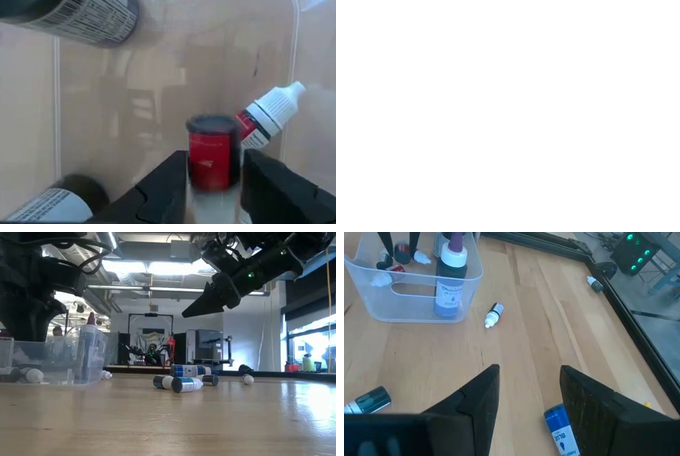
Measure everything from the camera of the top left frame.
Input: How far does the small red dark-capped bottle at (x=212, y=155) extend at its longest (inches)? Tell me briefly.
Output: Probably 1.0 inches.
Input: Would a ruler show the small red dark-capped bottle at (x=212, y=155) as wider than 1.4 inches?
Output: No.
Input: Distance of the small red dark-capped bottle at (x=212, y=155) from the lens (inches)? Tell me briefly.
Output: Depth: 3.8 inches.
